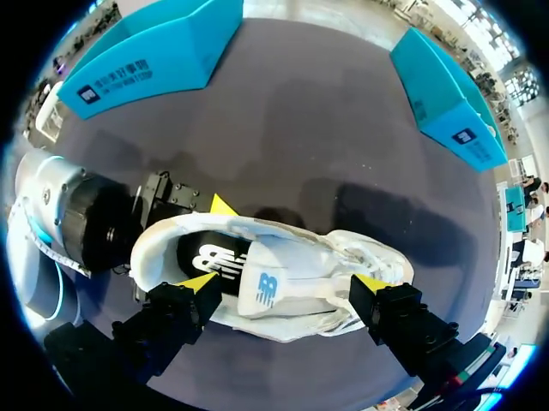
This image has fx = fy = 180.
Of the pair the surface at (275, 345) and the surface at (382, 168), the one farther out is the surface at (382, 168).
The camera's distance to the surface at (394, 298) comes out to 6 cm.
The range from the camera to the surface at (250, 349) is 18 cm.
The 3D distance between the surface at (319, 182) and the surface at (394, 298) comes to 18 cm.
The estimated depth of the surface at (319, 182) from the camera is 22 cm.
